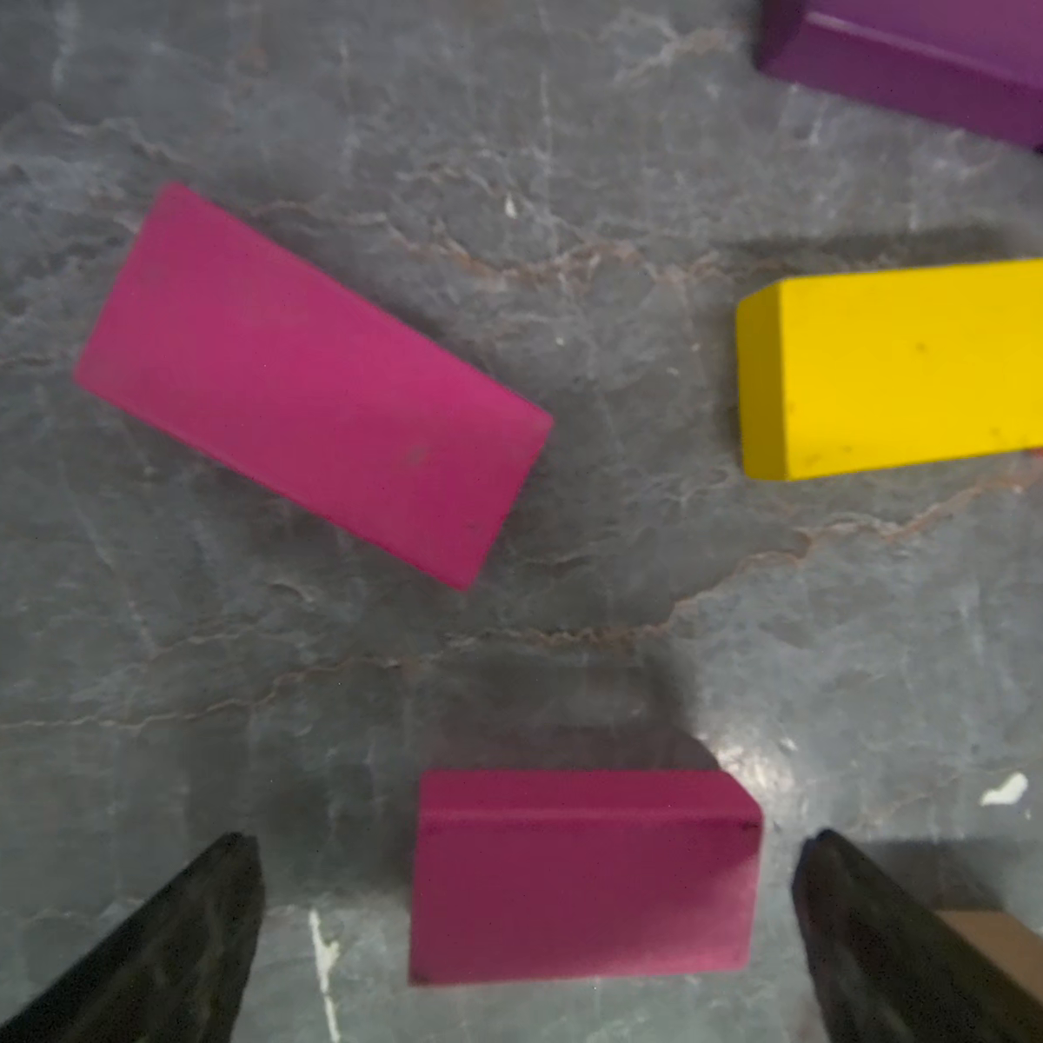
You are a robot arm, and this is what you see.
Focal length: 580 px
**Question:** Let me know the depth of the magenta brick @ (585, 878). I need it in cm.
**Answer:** Roughly 9.7cm.

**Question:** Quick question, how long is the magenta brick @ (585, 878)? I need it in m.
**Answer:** Best guess, 0.059m.

